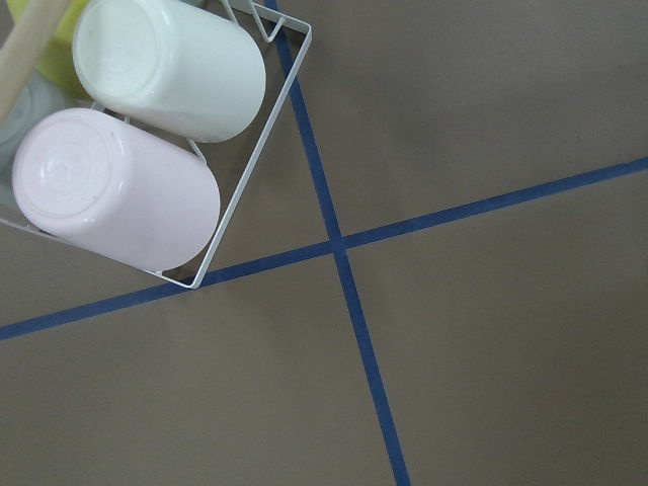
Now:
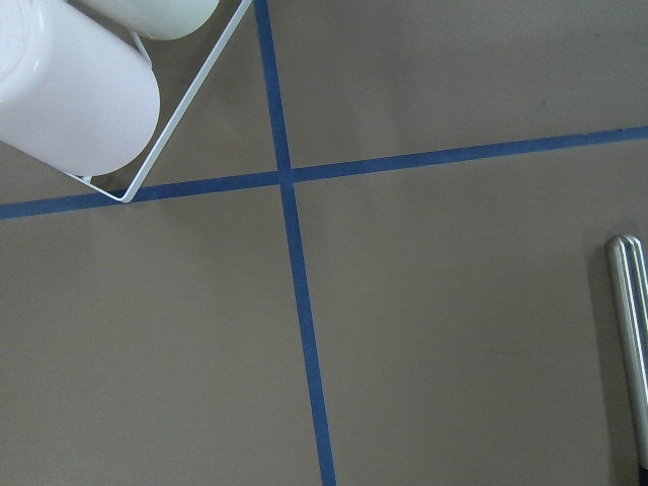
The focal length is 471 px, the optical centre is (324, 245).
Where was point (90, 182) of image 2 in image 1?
[162, 274]
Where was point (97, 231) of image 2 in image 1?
[171, 318]
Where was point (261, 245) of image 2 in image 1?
[323, 313]
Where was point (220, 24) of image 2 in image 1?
[262, 118]
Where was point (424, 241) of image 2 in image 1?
[482, 289]
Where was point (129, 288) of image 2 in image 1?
[204, 369]
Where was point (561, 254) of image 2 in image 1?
[626, 285]
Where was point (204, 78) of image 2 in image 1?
[252, 167]
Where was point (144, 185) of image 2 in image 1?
[209, 270]
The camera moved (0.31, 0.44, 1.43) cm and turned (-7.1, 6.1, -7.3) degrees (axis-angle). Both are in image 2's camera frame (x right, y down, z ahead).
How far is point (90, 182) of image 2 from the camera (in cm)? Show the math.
Same point in image 1: (162, 274)
Lens distortion: small
Corrected for the turn = (162, 274) rotated by (7.1, -6.1, 7.3) degrees = (104, 191)
Disparity in x = 104 - 90 = 14 px
Pixels from centre = 104 - 324 = -220 px
Depth = (focal length * move right - pixels from centre * move ahead) / disparity = (471 * 0.31 - (-220) * 1.43) / 14 = (146.01 - (-314.6)) / 14 = 460.61 / 14 = 32.9 cm
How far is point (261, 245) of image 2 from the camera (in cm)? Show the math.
Same point in image 1: (323, 313)
Lens distortion: small
Corrected for the turn = (323, 313) rotated by (7.1, -6.1, 7.3) degrees = (268, 251)
Disparity in x = 268 - 261 = 7 px, too small to triangulate
Depth ≈ 33.5 cm
